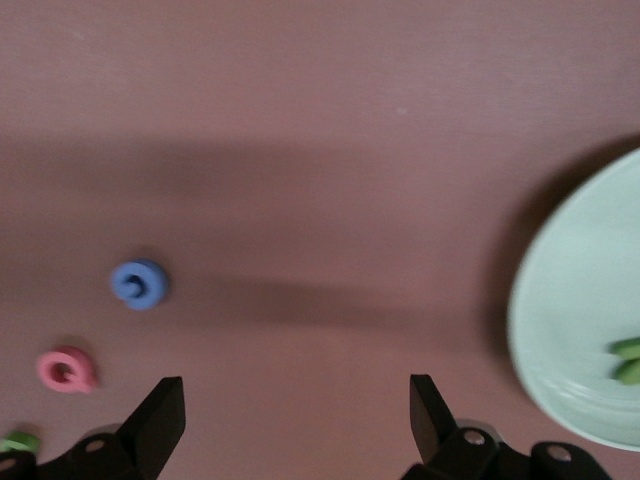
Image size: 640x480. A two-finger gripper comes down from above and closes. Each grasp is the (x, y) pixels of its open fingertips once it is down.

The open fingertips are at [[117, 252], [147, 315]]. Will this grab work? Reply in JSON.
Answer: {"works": true}

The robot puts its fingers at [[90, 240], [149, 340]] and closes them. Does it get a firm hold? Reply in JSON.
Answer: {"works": false, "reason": "slips"}

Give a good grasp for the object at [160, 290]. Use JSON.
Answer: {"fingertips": [[112, 250], [170, 313]]}

